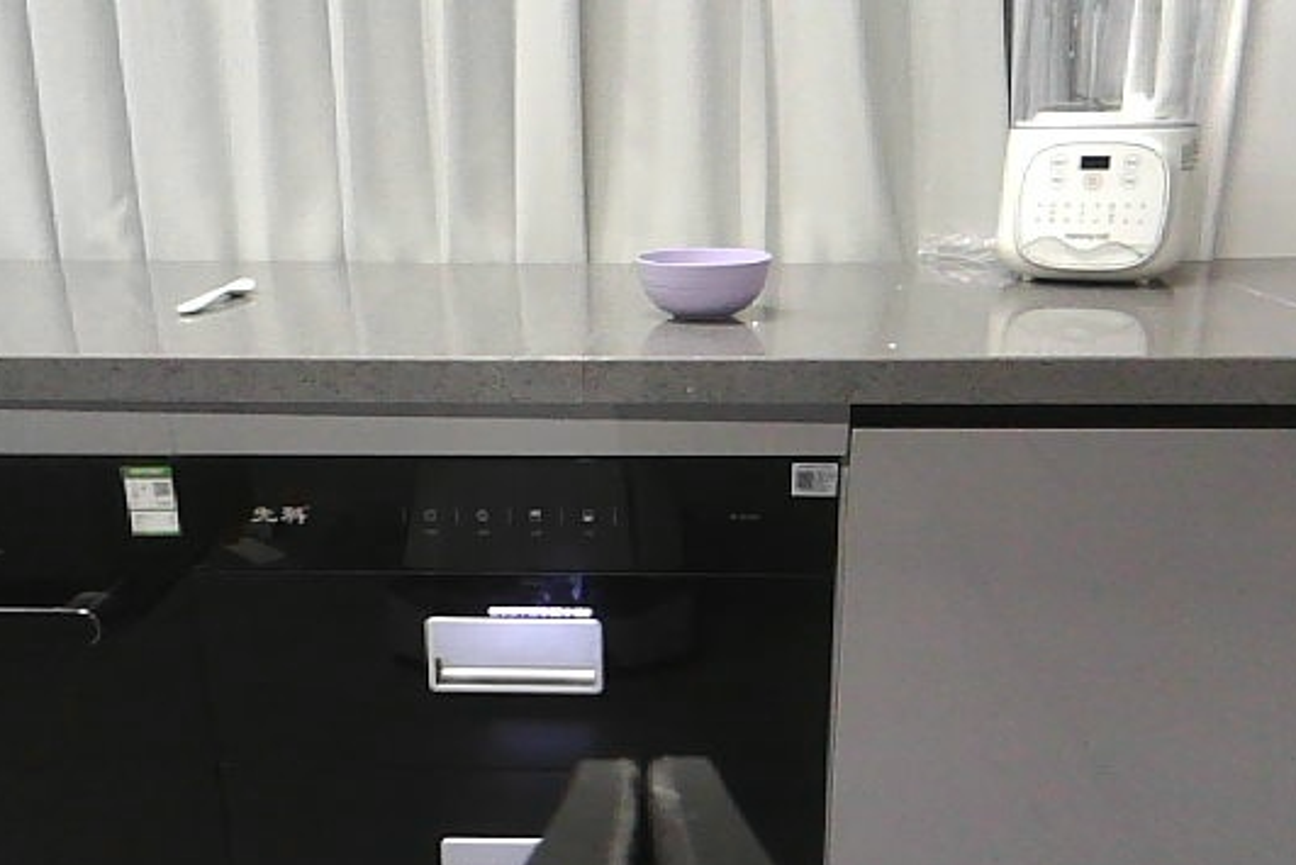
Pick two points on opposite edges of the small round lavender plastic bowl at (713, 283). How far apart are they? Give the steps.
True size ≈ 11.3 cm
Edge pixels: (644, 283), (763, 283)
Size in the image = 763 - 644 = 119 px
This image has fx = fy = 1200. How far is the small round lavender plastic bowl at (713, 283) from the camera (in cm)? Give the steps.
Depth = focal length * true size / size in the image = 1200 * 11.3 / 119 = 113.9 cm
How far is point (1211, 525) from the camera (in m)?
1.01
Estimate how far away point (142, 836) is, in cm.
120.5
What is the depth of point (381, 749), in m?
1.16
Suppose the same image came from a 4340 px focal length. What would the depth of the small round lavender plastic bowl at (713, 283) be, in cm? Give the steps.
Depth = focal length * true size / size in the image = 4340 * 11.3 / 119 = 412.1 cm
